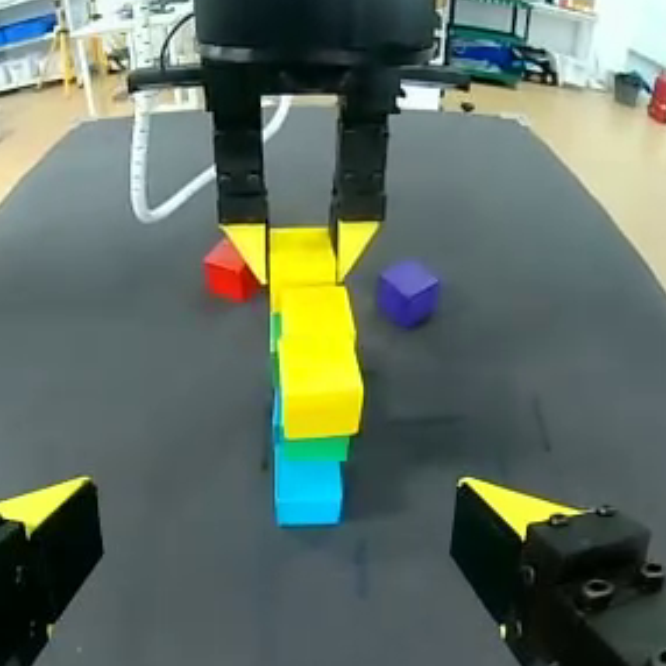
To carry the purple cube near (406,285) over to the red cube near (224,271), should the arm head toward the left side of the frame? Yes.
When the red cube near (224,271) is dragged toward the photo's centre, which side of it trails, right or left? Left.
